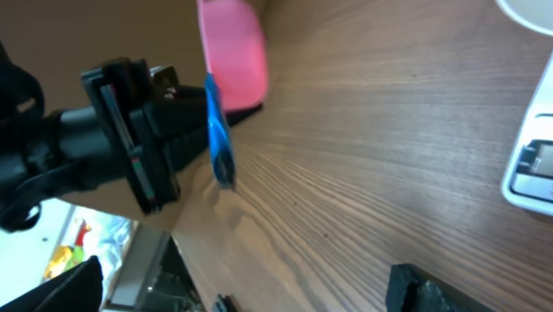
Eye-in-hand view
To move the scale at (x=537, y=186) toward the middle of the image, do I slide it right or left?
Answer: left
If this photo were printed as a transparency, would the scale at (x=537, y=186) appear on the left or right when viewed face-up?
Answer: right
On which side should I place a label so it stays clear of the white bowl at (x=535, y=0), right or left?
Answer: left
